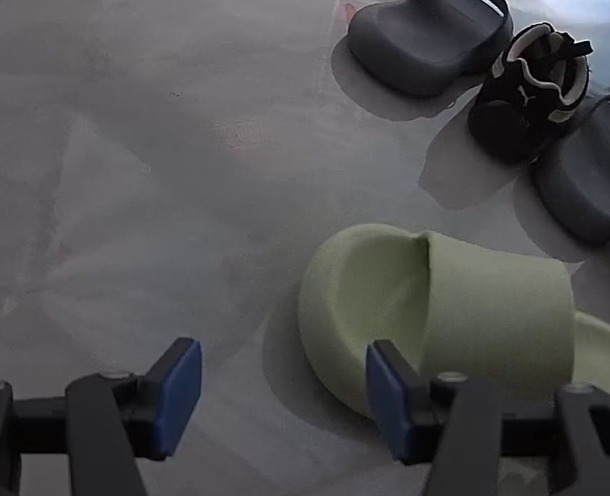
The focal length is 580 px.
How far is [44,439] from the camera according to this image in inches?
3.52

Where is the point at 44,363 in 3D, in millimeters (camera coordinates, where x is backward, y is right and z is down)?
(-219, -107, 49)

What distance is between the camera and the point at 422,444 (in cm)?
9.8

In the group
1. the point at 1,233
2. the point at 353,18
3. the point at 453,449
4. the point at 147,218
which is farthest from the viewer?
the point at 353,18

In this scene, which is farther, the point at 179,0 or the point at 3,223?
the point at 179,0

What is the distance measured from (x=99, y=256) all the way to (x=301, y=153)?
0.15m

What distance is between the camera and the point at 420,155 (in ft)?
1.36

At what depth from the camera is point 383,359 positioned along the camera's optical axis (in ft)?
0.41

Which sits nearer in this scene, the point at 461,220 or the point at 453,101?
the point at 461,220

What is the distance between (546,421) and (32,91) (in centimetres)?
30.6

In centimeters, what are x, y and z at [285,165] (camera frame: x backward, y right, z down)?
(-34.8, -1.2, -5.0)

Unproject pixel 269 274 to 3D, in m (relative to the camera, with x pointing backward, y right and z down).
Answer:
(-0.296, -0.018, 0.014)

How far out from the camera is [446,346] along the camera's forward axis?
0.772ft

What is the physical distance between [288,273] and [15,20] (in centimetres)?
23.9

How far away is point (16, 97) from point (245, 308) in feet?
0.57

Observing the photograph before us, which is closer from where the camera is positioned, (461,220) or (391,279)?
(391,279)

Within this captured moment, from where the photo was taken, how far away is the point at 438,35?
0.48m

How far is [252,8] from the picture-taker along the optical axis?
438mm

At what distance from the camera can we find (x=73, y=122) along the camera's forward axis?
29.5 centimetres

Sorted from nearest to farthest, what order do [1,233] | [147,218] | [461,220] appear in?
[1,233], [147,218], [461,220]

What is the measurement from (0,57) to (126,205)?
13.0cm

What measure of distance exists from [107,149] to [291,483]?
19.3 centimetres

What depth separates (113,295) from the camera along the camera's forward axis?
0.825 feet
